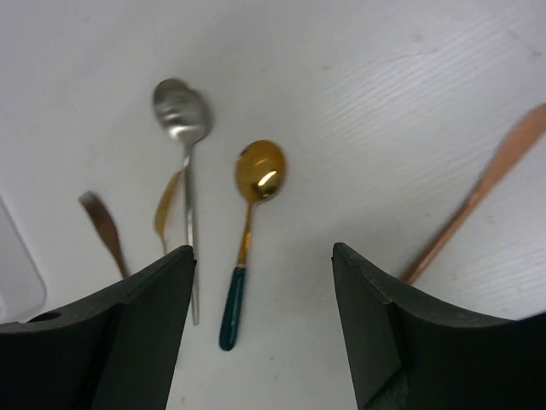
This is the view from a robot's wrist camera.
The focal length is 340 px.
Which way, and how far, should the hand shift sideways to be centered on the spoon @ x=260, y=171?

left 0.005 m

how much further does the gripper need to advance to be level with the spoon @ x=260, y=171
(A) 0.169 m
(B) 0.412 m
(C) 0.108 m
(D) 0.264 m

C

